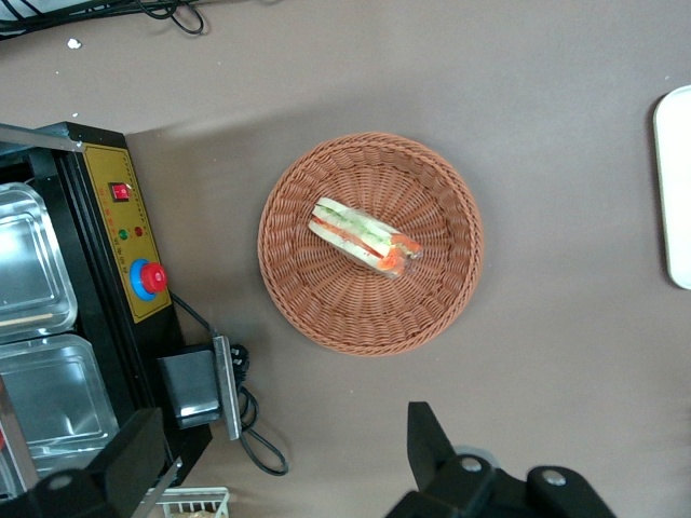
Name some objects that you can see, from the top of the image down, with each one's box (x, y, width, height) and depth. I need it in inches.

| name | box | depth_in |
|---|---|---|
| black machine with yellow panel | [0, 122, 211, 359] | 19.6 |
| brown wicker basket | [258, 133, 225, 223] | 23.8 |
| clear plastic container | [0, 182, 77, 161] | 20.5 |
| wrapped sandwich | [309, 197, 113, 81] | 19.1 |
| clear plastic container | [0, 335, 118, 142] | 22.0 |
| white plastic basket | [157, 487, 73, 31] | 26.7 |

